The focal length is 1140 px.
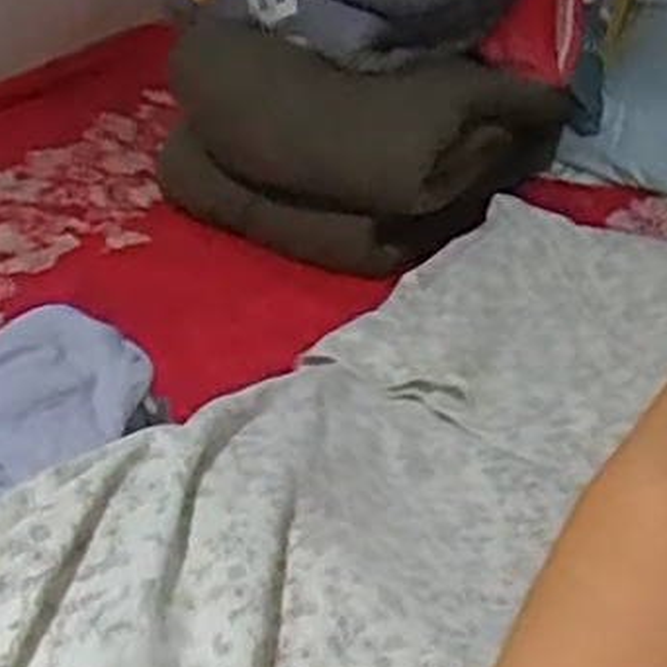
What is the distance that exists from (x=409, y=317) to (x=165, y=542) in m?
0.650

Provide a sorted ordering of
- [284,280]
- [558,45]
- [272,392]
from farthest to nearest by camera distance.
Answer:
1. [558,45]
2. [284,280]
3. [272,392]

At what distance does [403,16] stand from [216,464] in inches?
32.11

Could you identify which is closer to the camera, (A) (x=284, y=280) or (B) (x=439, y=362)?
(B) (x=439, y=362)

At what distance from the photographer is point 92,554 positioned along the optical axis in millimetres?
786

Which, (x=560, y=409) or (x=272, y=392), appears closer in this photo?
(x=272, y=392)

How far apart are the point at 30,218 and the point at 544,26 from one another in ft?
2.786

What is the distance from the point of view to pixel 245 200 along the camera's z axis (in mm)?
1729

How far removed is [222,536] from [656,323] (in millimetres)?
756

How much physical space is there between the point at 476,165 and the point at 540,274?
0.633 ft

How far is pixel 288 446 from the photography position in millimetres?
1015

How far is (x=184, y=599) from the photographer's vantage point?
805 mm

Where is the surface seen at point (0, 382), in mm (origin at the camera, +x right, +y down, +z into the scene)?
(-257, 38, 888)

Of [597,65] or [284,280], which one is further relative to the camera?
[597,65]

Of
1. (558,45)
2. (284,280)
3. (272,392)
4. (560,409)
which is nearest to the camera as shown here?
(272,392)

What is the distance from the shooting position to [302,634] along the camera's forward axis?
0.823m

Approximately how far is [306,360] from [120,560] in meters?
0.557

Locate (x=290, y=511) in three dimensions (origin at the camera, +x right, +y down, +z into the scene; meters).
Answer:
(-0.034, 0.140, 0.909)

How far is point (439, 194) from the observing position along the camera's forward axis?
60.69 inches

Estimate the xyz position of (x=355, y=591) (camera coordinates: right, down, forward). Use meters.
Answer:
(0.016, 0.194, 0.867)

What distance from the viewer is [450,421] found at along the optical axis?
125.8 centimetres

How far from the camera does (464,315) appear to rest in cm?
139.6

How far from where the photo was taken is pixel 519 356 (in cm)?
136.6
